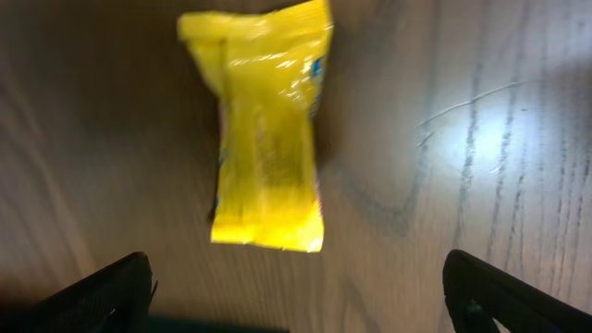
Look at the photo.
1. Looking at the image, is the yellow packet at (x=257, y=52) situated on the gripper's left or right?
left
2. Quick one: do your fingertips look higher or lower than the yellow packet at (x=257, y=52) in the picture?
Lower.
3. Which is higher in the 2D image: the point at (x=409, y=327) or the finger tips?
The finger tips.
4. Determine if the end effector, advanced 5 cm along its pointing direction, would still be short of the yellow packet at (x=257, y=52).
Yes.
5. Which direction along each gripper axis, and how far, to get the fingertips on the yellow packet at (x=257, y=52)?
1.6 cm to the left, 6.2 cm up, 6.5 cm forward.
